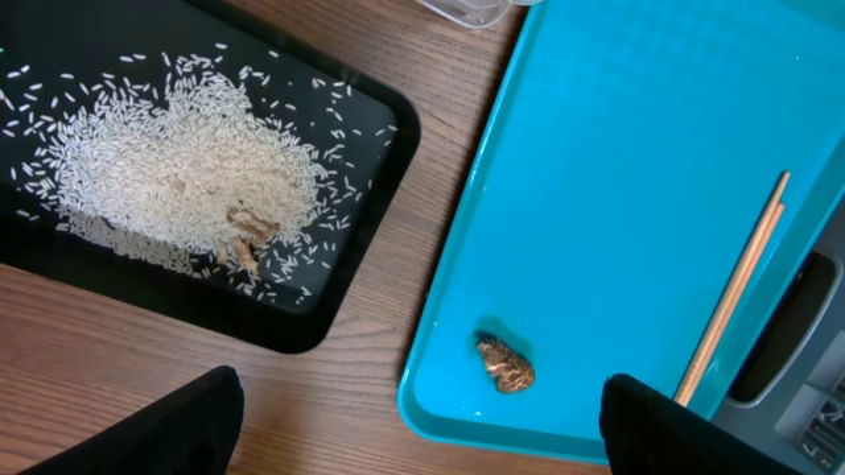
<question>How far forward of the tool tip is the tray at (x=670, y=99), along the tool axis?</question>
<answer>~253 mm</answer>
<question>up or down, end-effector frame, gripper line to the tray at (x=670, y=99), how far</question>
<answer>up: 26 mm</answer>
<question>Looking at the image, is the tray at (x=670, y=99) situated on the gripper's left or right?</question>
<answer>right</answer>
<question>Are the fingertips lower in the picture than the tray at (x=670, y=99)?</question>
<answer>yes</answer>
